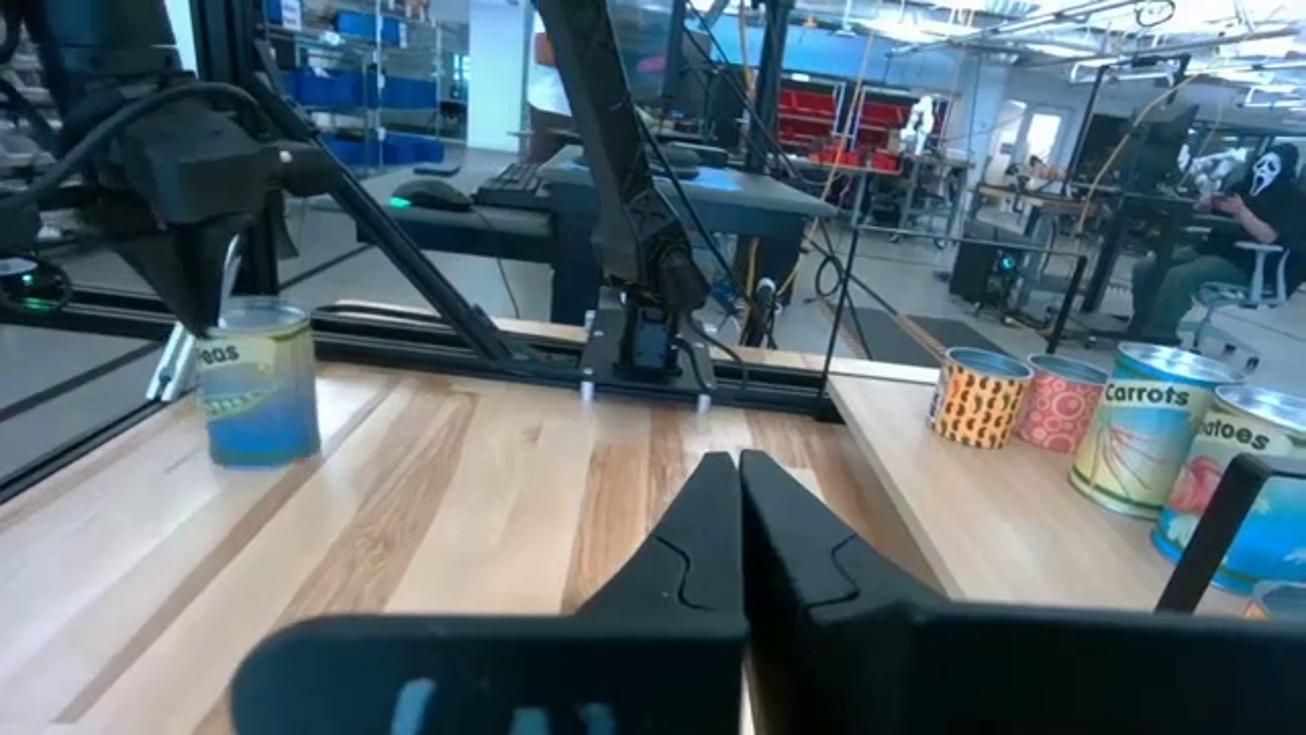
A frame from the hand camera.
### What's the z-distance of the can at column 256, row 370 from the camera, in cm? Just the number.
41.3

